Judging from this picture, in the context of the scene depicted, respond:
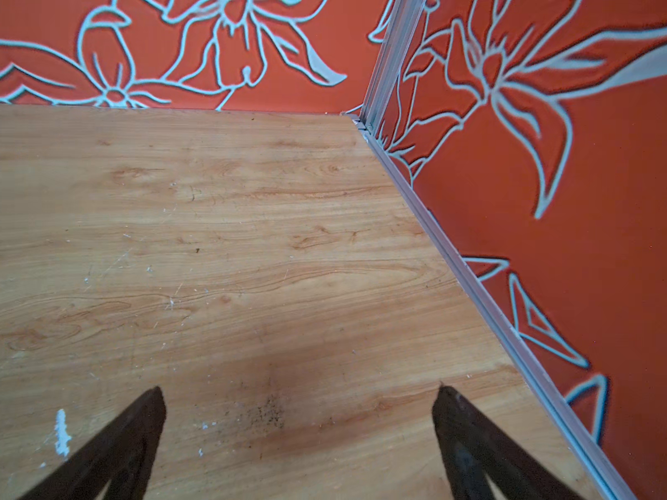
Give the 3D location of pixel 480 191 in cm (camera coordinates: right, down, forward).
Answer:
(19.7, -7.6, 41.0)

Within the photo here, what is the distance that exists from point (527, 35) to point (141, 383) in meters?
0.497

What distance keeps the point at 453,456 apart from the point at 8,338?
299 millimetres

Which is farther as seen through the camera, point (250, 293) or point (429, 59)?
point (429, 59)

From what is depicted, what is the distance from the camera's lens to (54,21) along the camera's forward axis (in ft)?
1.049

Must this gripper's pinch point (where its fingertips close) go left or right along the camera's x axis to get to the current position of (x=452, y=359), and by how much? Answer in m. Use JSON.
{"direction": "right", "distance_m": 0.122}

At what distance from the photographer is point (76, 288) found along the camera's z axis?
0.221 meters

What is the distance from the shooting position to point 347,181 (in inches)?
16.21

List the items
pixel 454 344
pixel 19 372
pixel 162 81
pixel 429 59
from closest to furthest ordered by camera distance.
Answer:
pixel 19 372 < pixel 454 344 < pixel 162 81 < pixel 429 59

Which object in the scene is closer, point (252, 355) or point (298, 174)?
point (252, 355)

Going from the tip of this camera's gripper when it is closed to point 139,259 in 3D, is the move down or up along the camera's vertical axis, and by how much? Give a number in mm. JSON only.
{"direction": "up", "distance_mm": 39}

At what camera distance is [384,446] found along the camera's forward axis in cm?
22.1

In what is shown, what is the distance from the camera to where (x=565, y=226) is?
0.328 metres

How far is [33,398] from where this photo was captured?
0.172 metres

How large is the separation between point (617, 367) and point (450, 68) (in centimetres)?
38.7

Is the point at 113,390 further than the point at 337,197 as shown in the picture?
No

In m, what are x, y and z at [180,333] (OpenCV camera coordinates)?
(-0.131, 0.066, 0.225)

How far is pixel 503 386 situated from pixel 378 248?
0.169 m

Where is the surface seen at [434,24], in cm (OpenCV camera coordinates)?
(15.1, -32.5, 44.3)

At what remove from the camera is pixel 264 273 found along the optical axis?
0.282 meters

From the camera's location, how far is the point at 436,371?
27.1 cm

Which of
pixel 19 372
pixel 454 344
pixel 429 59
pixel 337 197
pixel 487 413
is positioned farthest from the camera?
pixel 429 59

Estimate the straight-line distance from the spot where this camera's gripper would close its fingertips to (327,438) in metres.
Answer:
0.144

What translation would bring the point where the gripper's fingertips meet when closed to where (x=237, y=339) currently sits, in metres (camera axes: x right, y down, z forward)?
(-0.071, 0.025, 0.141)

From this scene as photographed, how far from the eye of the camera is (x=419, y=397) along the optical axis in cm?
25.1

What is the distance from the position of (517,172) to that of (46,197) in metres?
0.537

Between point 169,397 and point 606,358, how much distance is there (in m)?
0.402
